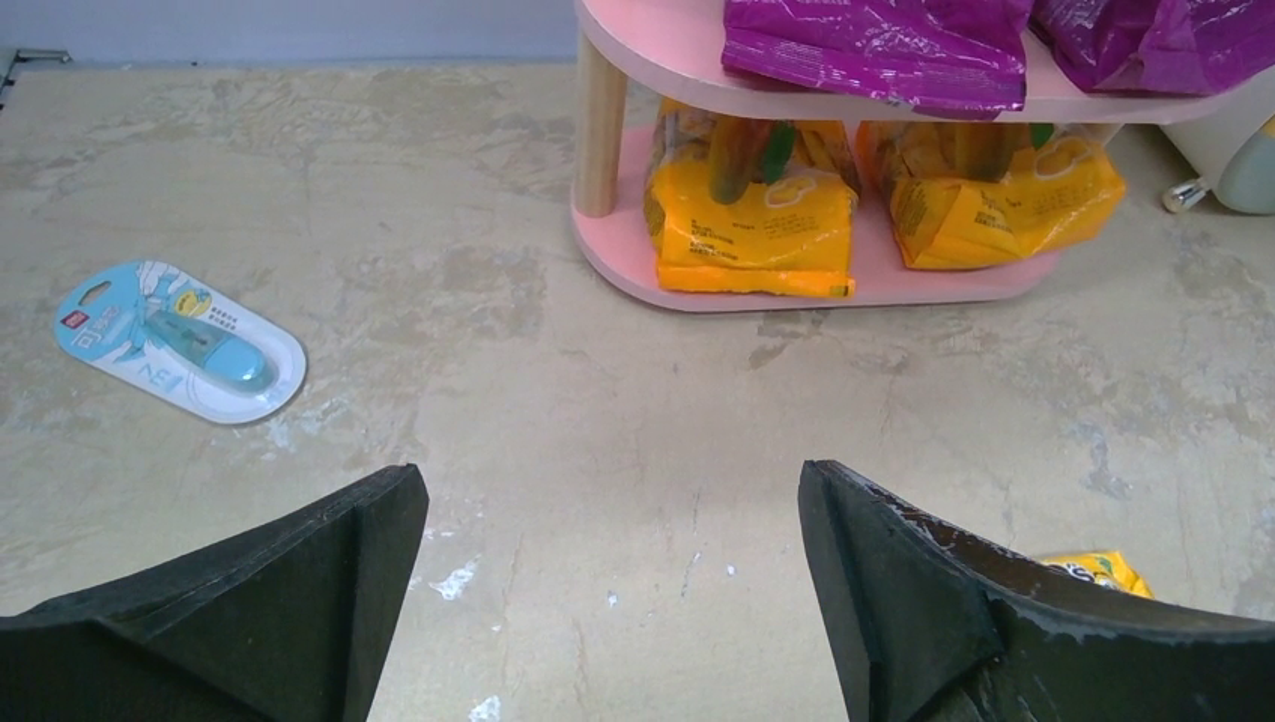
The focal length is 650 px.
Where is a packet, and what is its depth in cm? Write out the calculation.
Position in the image: (148, 324)
Edge pixels: (156, 395), (208, 286)
Span in pixels = sqrt((208 - 156)^2 + (395 - 286)^2) = 121 px
Actual span: about 8.0 cm
Distance from the camera = focal length * actual span / span in pixels = 650 * 8.0 / 121 = 43.0 cm
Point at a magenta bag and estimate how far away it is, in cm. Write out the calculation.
Position in the image: (922, 53)
Edge pixels: (722, 58), (1023, 58)
Span in pixels = 1023 - 722 = 301 px
Actual span: about 12.7 cm
Distance from the camera = focal length * actual span / span in pixels = 650 * 12.7 / 301 = 27.4 cm
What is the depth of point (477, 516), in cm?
37.5
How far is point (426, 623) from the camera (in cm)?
34.4
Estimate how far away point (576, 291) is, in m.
0.464
